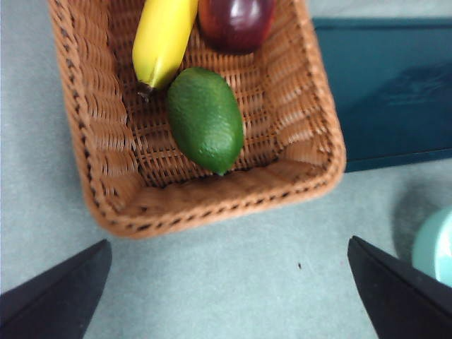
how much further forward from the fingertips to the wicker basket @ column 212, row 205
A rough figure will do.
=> Around 100 mm.
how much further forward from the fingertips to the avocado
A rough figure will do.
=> Around 134 mm.
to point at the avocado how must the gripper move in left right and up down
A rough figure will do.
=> Left by 20 mm / up by 22 mm.
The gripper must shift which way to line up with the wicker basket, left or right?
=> Left.
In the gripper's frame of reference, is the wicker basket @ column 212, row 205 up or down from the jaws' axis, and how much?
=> Down by 33 mm.
